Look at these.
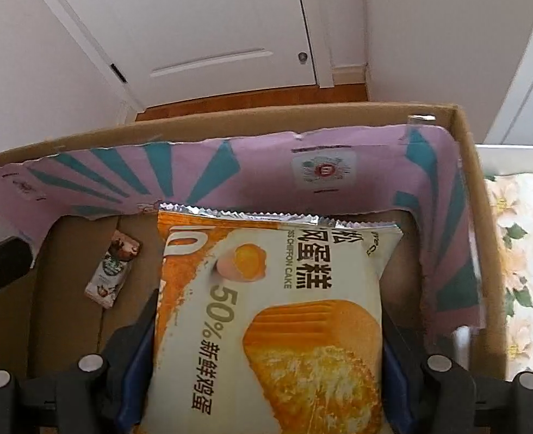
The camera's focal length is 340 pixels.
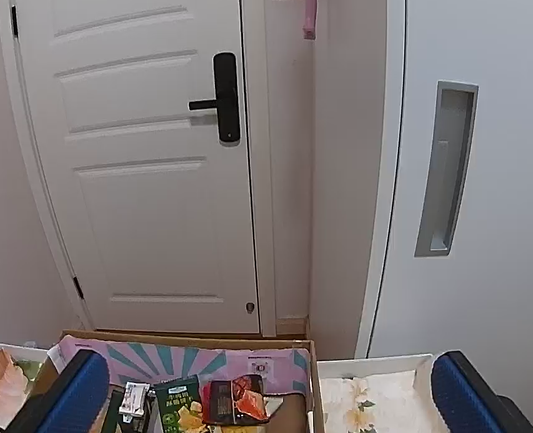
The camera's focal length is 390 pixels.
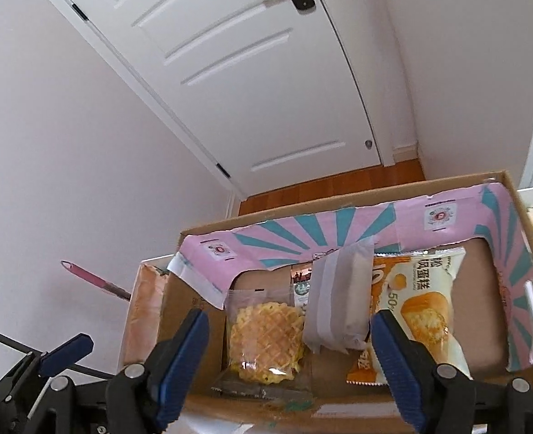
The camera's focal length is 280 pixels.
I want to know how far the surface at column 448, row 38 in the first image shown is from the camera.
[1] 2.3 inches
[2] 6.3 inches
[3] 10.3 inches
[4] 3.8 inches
3
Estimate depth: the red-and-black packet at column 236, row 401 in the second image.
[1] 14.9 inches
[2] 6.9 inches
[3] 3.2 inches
1
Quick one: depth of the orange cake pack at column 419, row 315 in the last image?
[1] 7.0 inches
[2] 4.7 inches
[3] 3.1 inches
1
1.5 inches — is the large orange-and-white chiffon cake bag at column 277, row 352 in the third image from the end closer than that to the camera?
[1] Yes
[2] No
2
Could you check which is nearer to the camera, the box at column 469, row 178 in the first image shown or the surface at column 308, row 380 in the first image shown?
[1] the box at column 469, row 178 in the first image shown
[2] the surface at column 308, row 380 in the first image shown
2
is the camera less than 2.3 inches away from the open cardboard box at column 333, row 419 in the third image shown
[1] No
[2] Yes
1
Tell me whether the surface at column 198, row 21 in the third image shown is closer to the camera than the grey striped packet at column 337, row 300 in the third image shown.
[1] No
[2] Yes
1
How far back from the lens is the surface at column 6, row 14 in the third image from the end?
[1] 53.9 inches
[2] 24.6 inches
2
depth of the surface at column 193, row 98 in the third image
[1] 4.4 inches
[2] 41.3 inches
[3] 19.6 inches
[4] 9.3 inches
2
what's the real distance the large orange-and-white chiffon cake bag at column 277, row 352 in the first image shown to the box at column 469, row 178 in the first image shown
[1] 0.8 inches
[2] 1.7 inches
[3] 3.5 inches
3
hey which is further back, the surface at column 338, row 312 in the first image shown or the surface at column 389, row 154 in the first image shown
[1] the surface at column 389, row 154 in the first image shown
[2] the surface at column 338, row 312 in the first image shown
1
